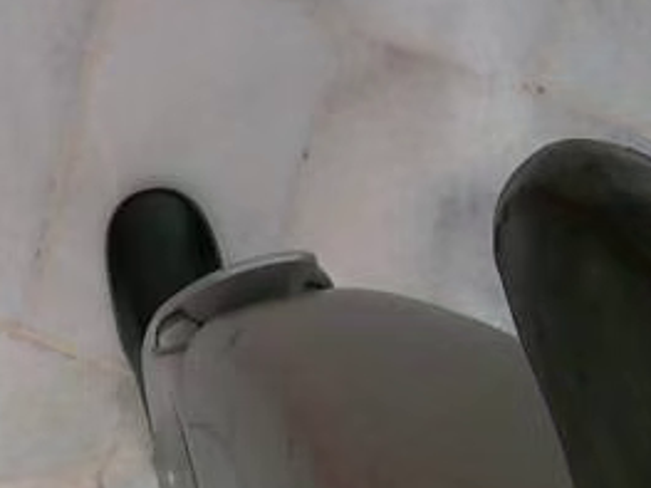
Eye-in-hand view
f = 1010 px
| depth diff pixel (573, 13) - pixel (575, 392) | 56.3 centimeters |
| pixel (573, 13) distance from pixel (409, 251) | 18.2 centimeters |
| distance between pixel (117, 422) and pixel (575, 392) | 55.9 centimeters |
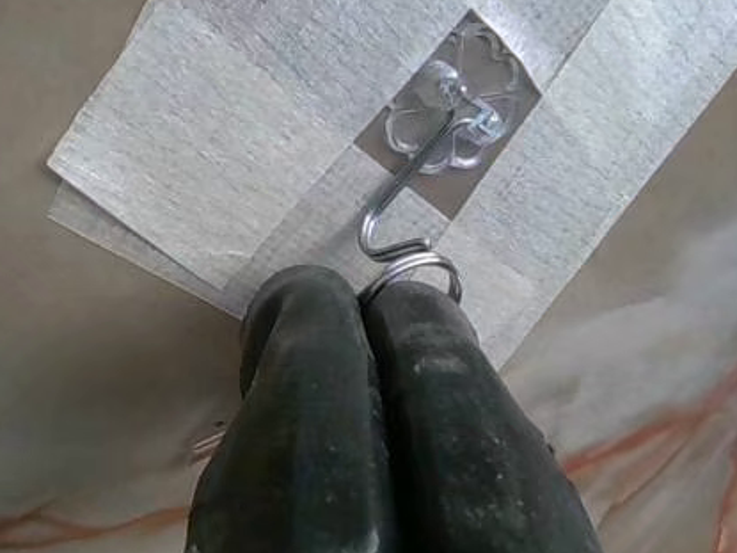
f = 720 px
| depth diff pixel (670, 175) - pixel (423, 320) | 3.3 centimeters |
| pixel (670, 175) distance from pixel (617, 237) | 1.4 centimeters |
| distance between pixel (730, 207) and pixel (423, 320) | 8.1 centimeters |
